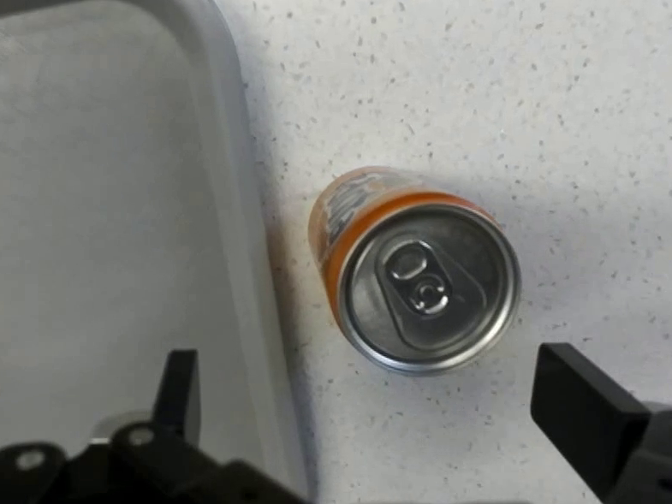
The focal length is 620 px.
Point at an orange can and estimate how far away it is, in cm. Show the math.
Location: (413, 251)
Edge pixels: (327, 294), (504, 235)
Size in the image = sqrt((504 - 327)**2 + (294 - 235)**2) = 187 px
Real size ~ 5.4 cm
Depth = focal length * real size / size in the image = 620 * 5.4 / 187 = 17.9 cm
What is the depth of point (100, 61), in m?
0.262
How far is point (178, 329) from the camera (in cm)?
29.6
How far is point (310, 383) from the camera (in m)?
0.307
